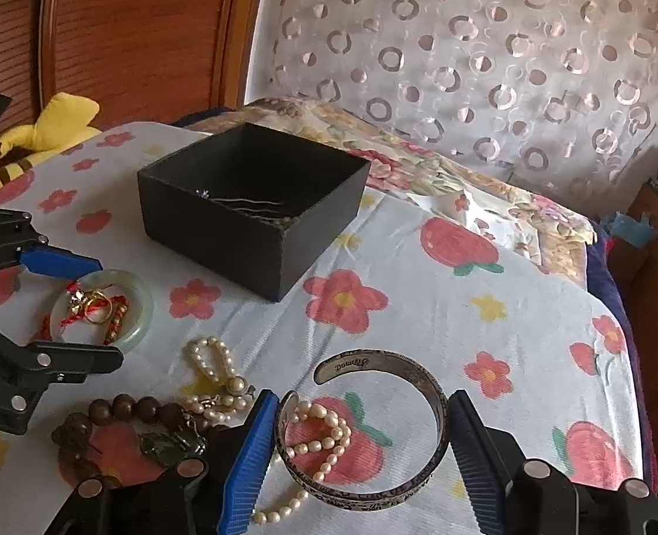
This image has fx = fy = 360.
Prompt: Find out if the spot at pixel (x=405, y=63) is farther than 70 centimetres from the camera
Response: Yes

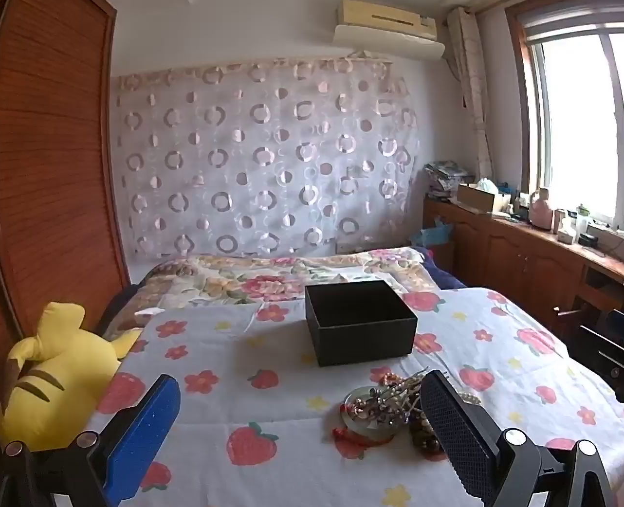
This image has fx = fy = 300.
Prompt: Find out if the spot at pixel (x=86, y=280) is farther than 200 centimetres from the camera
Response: No

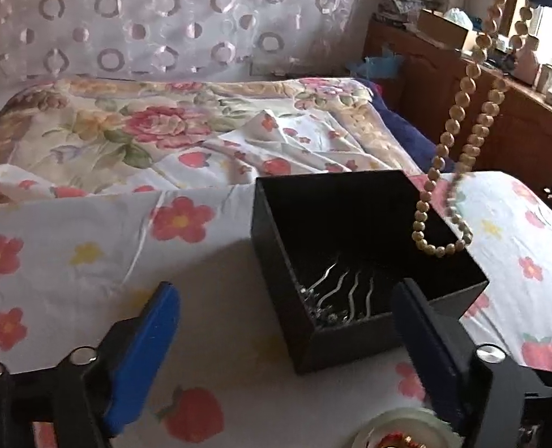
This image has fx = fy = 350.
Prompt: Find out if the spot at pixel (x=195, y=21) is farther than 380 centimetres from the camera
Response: No

